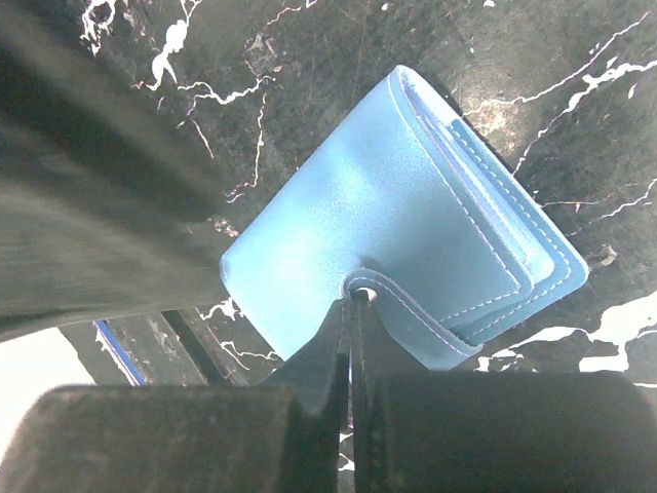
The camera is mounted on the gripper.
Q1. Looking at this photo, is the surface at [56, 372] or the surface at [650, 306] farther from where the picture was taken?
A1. surface at [56, 372]

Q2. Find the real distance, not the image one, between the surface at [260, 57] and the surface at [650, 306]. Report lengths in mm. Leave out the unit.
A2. 144

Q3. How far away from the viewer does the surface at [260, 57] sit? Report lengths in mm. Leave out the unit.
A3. 155

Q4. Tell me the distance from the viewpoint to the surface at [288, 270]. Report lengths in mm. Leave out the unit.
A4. 163

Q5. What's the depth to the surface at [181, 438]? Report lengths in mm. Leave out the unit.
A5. 32

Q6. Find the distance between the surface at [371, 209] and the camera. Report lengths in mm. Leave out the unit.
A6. 137

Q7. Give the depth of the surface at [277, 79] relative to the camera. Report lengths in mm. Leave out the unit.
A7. 154

